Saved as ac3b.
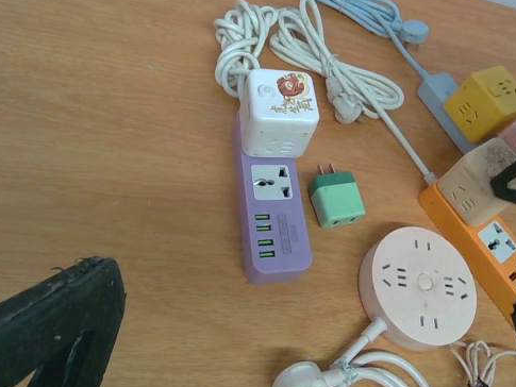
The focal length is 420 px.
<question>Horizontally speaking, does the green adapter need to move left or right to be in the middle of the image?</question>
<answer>Left</answer>
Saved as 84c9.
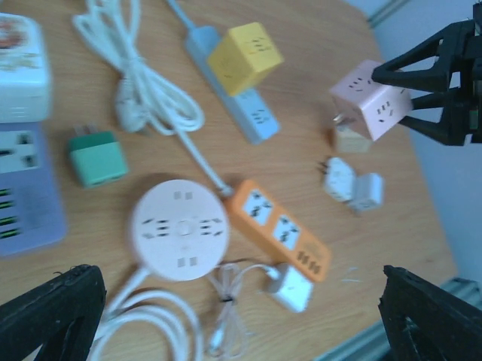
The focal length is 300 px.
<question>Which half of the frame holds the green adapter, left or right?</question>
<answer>Left</answer>
